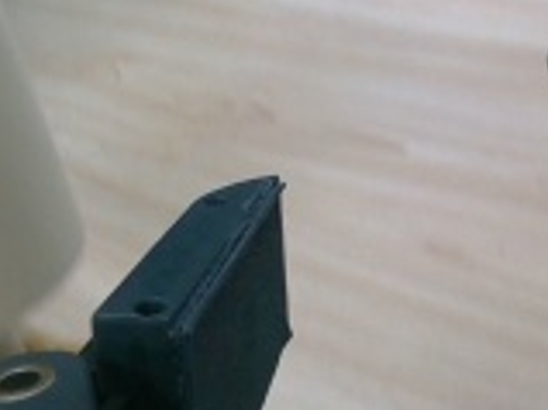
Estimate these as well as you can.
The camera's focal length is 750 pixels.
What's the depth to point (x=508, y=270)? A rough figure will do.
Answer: 28 cm
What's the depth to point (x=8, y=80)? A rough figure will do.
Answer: 18 cm
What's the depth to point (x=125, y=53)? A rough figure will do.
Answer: 45 cm
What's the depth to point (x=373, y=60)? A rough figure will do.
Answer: 40 cm
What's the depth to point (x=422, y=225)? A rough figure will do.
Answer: 30 cm
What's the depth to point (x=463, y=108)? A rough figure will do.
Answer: 36 cm
